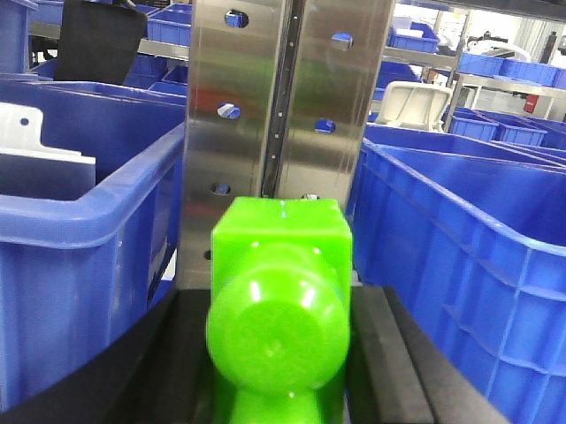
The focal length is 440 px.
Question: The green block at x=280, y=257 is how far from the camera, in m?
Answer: 0.090m

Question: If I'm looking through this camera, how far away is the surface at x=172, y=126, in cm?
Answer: 62.8cm

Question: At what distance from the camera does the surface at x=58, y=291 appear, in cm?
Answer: 19.7cm

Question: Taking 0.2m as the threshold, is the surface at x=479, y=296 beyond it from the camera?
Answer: Yes

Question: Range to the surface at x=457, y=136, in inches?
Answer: 40.4in

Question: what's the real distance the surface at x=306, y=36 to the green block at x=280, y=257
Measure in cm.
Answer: 18.6cm

